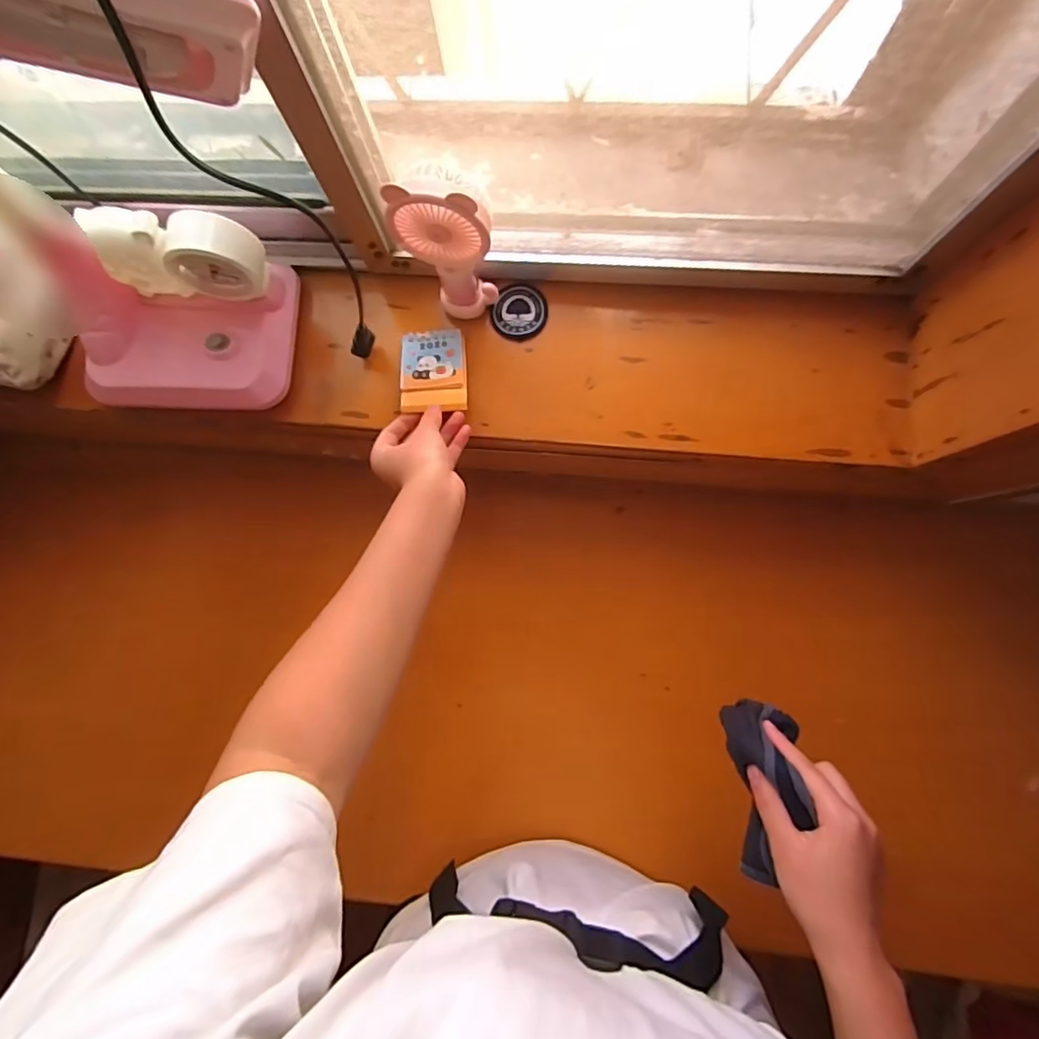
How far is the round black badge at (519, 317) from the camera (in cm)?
56.5
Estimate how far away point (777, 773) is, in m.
0.405
